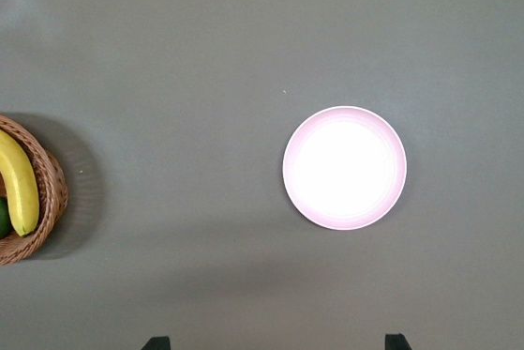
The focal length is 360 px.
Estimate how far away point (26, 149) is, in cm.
58.5
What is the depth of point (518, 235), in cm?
61.0
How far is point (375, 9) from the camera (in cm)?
57.3
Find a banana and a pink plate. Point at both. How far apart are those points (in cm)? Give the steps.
Banana: at (19, 185), depth ~ 56.6 cm
Pink plate: at (345, 167), depth ~ 59.8 cm
Difference across the image ~ 51.8 cm
Depth difference = 59.8 - 56.6 = 3.2 cm
Distance = sqrt(difference across the image**2 + depth difference**2) = sqrt(51.8**2 + 3.2**2) = 51.9 cm
